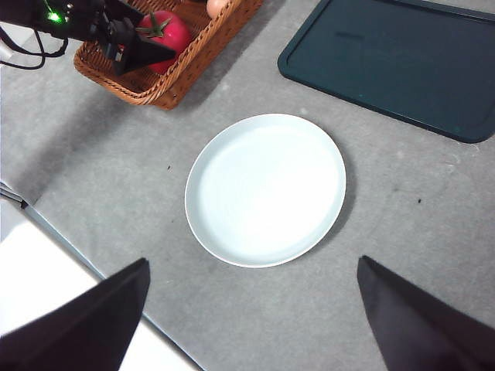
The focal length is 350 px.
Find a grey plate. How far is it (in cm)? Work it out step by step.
Pixel: (265, 189)
Opposite edges: (184, 191), (345, 191)
Apparent size = 345 - 184 = 161 px
True size ≈ 18.5 cm
Distance from the camera = focal length × true size / apparent size = 350 × 18.5 / 161 = 40.2 cm
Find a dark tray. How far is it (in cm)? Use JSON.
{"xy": [387, 66], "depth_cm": 41.7}
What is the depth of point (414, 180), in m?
0.358
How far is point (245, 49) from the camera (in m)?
0.504
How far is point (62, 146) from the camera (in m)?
0.537
